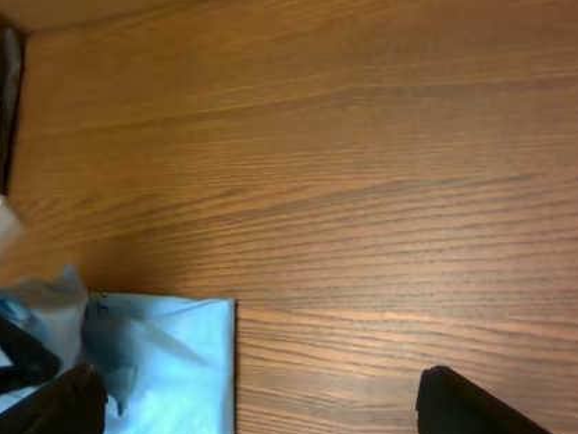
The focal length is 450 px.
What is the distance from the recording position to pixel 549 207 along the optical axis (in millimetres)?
378

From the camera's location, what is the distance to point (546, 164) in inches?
15.27

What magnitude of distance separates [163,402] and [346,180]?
0.26 meters

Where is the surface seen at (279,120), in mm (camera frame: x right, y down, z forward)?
(-10, -100, 470)

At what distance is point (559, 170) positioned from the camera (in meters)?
0.38

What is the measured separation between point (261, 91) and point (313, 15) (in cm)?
10.1

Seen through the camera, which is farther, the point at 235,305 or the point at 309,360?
the point at 235,305

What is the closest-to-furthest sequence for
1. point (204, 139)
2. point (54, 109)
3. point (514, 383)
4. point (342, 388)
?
1. point (514, 383)
2. point (342, 388)
3. point (204, 139)
4. point (54, 109)

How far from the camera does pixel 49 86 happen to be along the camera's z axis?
585 mm

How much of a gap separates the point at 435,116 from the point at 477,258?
0.14 meters

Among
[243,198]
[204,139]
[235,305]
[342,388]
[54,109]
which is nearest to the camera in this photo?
[342,388]

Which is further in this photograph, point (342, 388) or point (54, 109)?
point (54, 109)

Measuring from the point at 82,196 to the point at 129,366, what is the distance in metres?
0.22

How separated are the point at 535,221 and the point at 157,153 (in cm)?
37.8

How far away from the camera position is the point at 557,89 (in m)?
0.40

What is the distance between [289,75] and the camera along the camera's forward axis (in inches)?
19.03

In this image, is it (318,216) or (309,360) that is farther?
(318,216)

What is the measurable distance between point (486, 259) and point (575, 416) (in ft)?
0.41

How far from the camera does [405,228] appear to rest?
0.40 metres

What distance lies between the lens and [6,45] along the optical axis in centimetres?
59.0

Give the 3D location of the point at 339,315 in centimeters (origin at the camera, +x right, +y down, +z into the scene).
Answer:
(4.4, 8.6, 39.7)

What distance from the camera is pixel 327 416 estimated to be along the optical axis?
0.38 metres

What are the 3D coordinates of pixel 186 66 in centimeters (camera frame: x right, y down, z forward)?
(-12.1, -17.8, 52.7)
